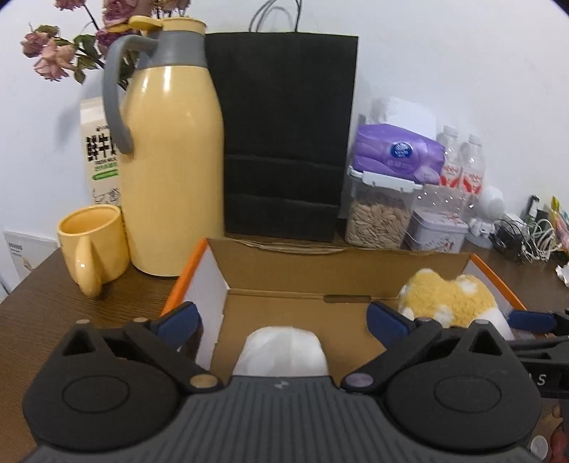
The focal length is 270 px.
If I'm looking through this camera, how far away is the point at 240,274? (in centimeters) Close to 28.4 cm.
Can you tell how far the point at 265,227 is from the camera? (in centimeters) 43.1 cm, roughly.
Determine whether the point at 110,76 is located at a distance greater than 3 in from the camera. yes
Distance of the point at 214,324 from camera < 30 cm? yes
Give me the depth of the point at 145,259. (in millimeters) Roughly 298 mm.
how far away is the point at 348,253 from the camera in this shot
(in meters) Close to 0.273 m.
